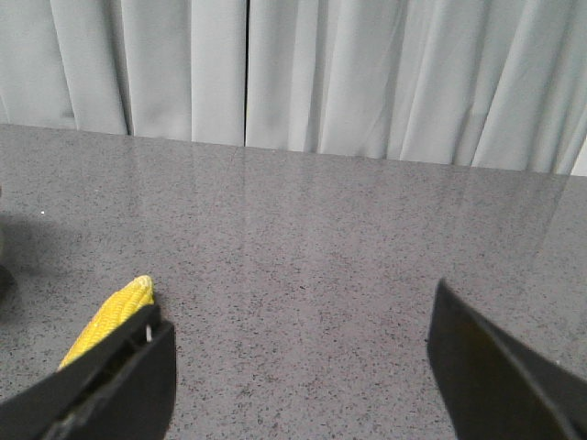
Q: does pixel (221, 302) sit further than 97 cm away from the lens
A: No.
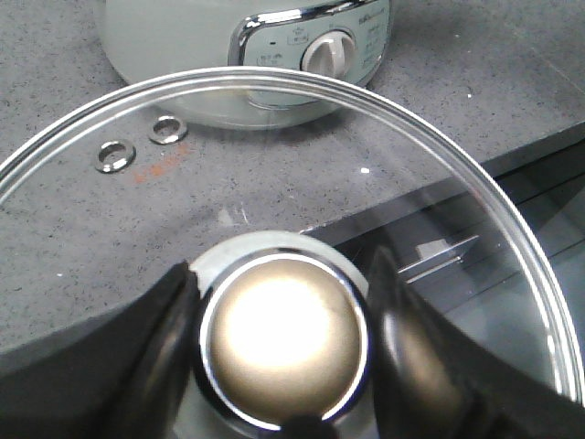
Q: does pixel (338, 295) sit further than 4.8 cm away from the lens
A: Yes.
